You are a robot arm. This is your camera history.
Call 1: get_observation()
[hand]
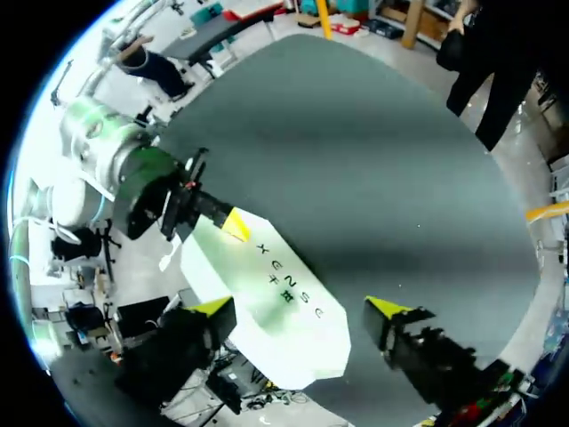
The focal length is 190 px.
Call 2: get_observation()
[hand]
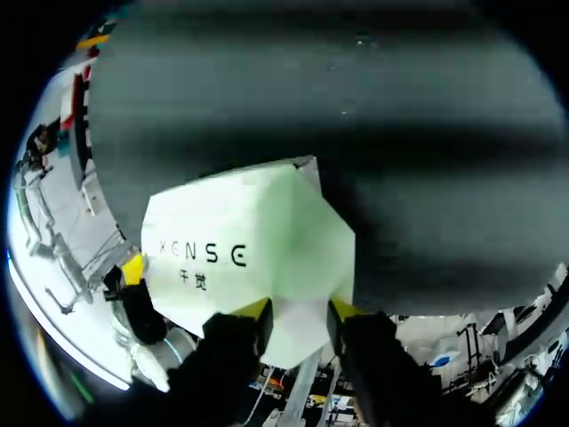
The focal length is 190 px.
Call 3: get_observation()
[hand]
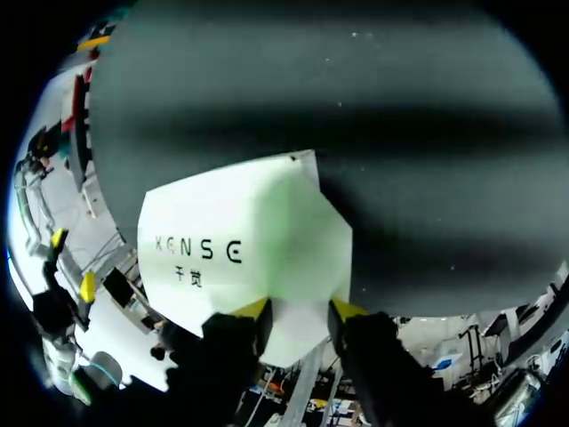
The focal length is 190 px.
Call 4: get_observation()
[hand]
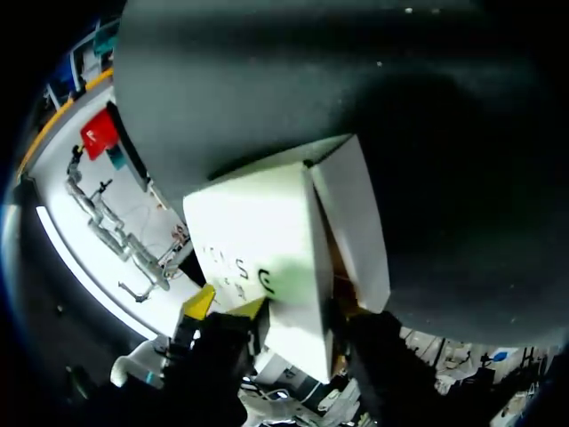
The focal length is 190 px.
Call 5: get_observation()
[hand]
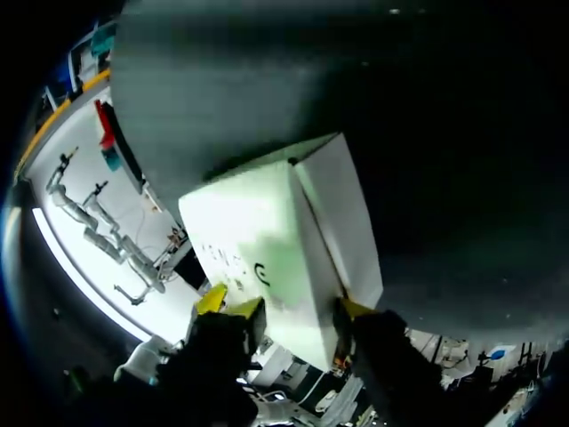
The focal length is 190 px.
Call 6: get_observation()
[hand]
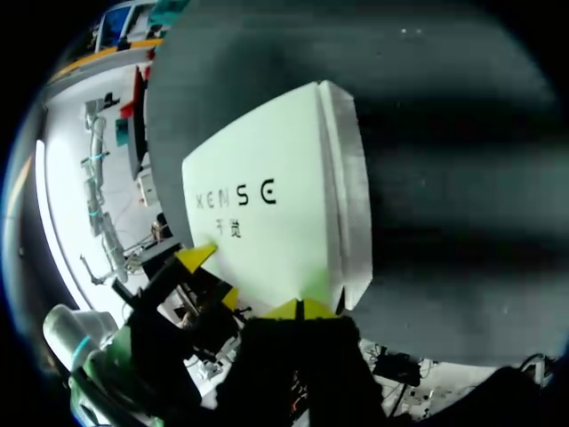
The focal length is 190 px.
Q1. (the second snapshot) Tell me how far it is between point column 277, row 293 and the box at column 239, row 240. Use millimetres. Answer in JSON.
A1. {"value_mm": 41}

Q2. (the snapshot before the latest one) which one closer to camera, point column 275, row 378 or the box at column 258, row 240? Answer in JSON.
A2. {"value": "box at column 258, row 240"}

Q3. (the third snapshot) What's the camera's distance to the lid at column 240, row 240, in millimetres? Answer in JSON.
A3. {"value_mm": 117}

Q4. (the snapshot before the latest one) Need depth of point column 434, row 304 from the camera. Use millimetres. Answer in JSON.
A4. {"value_mm": 129}

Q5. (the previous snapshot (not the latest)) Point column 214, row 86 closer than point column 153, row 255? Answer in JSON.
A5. {"value": true}

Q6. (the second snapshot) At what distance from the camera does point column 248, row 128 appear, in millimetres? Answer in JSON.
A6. {"value_mm": 141}

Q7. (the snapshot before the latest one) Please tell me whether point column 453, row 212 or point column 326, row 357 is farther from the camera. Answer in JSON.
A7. {"value": "point column 326, row 357"}

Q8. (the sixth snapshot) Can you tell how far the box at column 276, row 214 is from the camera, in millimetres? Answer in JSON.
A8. {"value_mm": 104}

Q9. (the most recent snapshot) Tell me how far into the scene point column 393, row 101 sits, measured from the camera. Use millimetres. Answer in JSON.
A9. {"value_mm": 87}

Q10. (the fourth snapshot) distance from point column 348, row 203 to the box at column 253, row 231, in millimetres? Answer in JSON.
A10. {"value_mm": 52}

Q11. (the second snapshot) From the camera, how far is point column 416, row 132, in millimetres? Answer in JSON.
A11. {"value_mm": 102}

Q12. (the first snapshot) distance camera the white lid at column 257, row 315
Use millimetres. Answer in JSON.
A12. {"value_mm": 158}

